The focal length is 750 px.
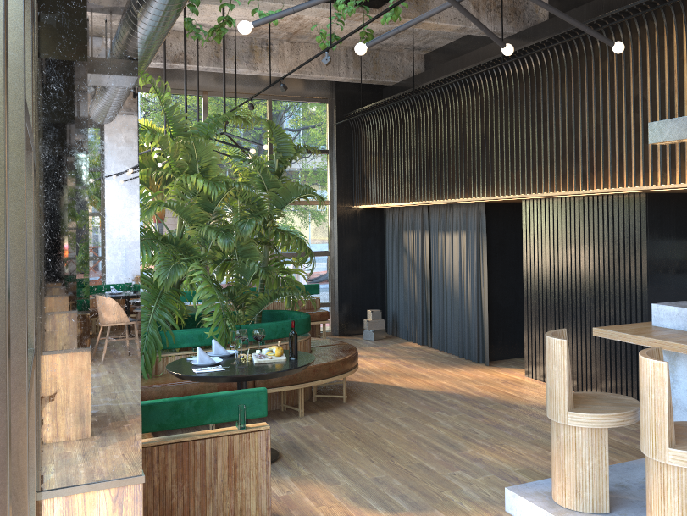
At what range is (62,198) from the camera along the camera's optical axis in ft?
10.3

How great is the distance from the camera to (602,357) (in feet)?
23.6

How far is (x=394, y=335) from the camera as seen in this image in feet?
39.0

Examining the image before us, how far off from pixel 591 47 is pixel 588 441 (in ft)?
12.2

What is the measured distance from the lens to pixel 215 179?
7.47 metres

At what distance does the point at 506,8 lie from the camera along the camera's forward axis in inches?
329

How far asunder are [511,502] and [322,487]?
1352 millimetres

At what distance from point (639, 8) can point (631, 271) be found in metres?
2.41

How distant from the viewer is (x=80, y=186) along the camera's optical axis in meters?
3.15

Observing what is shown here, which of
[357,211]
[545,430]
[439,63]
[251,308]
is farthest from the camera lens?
[357,211]

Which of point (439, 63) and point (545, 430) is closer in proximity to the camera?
point (545, 430)

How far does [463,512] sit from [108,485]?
2.31 m

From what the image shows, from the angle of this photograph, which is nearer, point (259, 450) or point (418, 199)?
point (259, 450)

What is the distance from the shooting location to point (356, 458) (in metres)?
5.87

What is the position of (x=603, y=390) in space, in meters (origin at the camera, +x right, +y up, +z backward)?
(2.55, -1.31, -7.21)

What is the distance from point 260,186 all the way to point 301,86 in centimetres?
410

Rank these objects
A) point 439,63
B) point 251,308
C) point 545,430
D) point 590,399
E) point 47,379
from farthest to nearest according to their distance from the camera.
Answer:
point 439,63
point 251,308
point 545,430
point 590,399
point 47,379

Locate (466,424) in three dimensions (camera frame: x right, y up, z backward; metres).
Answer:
(1.09, -1.47, -6.66)

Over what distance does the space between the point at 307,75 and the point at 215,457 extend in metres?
7.73

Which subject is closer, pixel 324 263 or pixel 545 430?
pixel 545 430

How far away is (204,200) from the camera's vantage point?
7741mm

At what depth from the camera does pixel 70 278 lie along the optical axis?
124 inches

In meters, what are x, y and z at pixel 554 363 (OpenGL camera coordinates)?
(1.21, -0.61, -4.24)
